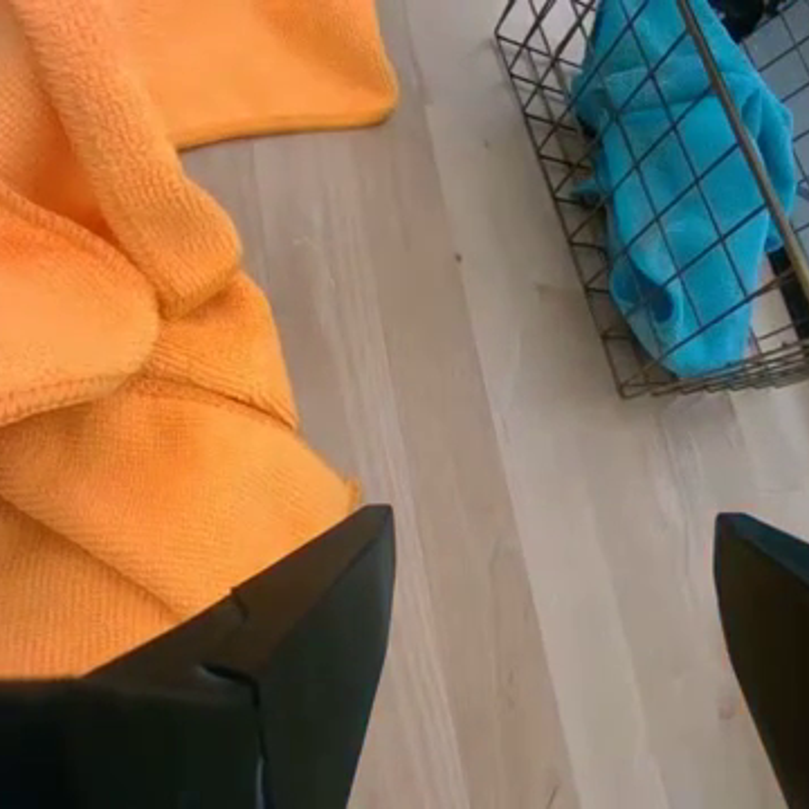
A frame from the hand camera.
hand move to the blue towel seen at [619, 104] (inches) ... right by 2, up by 3 and forward by 12
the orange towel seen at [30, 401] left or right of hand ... left
